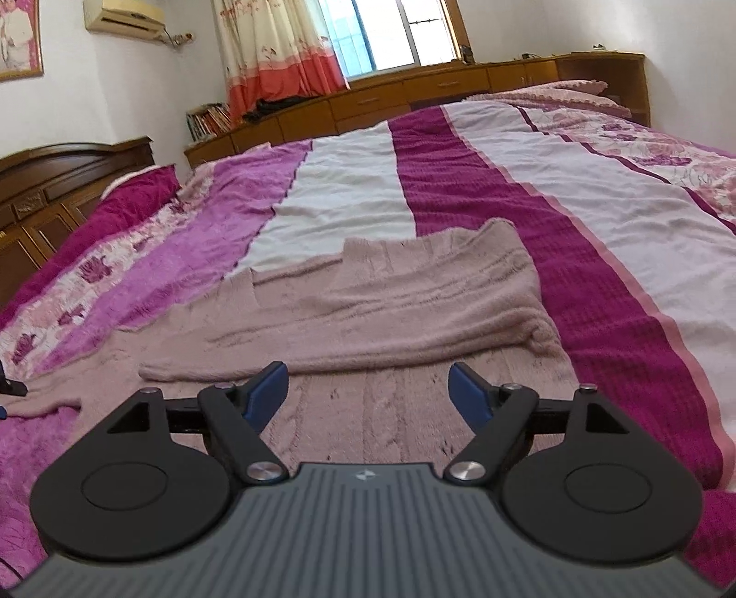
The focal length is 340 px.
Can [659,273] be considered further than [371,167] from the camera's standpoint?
No

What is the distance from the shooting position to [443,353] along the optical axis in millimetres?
224

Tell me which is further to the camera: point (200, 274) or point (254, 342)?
point (200, 274)

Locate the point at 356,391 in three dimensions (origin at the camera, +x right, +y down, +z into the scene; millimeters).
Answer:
(-8, 70, 223)

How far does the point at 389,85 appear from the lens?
2.110 m

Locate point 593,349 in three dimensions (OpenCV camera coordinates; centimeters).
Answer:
(15.2, 4.2, 19.3)

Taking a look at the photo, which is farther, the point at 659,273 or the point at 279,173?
the point at 279,173

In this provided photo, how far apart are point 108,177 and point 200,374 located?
1.795 meters

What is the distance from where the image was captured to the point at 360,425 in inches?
7.81

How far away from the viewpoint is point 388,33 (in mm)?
2326

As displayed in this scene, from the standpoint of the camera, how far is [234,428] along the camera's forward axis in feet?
0.225

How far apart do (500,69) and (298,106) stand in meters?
1.473

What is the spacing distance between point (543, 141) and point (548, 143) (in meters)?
0.024

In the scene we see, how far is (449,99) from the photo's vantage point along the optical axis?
2115mm

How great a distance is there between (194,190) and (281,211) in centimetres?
78.9

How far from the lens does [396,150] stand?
88.0 cm

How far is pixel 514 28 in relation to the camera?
208.1cm

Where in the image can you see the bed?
(483, 192)
